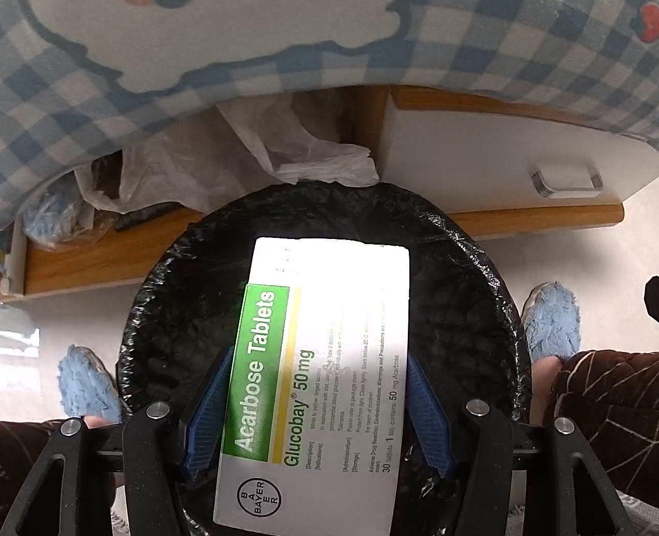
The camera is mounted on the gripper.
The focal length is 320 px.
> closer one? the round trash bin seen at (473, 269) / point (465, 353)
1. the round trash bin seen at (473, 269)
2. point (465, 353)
1. the round trash bin seen at (473, 269)
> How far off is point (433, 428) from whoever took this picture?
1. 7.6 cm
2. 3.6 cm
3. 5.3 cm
1. 7.6 cm
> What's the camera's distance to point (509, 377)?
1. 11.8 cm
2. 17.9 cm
2. 17.9 cm
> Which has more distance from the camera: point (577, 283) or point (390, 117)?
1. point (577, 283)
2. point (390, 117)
1. point (577, 283)
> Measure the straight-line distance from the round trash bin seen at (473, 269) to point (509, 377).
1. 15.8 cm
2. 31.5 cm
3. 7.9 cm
3. 7.9 cm
